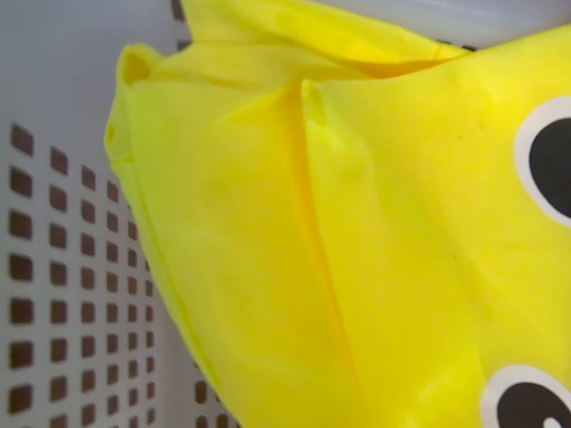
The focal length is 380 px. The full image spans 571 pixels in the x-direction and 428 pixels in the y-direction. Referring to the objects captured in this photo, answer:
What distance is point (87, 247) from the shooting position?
13.4 cm

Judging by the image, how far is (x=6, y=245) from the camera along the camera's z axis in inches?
4.04

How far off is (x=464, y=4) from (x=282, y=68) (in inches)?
2.41

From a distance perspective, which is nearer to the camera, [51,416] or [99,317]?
[51,416]

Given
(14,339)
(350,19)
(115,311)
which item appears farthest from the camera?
(115,311)

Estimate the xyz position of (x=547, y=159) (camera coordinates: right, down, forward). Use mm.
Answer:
(94, -18, 129)

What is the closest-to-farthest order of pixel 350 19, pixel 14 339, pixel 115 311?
pixel 14 339, pixel 350 19, pixel 115 311

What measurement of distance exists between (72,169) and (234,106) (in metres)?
0.055

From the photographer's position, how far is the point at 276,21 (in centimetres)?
11.8

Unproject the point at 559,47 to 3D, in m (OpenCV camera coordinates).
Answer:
(0.095, -0.053, 0.130)

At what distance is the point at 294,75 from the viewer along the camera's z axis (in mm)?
117

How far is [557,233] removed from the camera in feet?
0.406

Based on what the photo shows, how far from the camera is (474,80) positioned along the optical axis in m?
0.129

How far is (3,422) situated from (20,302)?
0.088 ft

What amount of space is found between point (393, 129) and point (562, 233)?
0.235ft

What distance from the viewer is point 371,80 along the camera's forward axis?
0.121m

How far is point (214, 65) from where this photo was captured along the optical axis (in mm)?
114

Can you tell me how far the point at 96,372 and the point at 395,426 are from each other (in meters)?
0.099

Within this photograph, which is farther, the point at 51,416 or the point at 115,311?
the point at 115,311

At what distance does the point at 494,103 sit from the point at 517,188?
29 mm

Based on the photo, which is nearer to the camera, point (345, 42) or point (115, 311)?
point (345, 42)

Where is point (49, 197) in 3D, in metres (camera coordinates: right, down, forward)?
(-0.063, -0.003, 0.119)

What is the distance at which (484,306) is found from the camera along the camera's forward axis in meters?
0.115
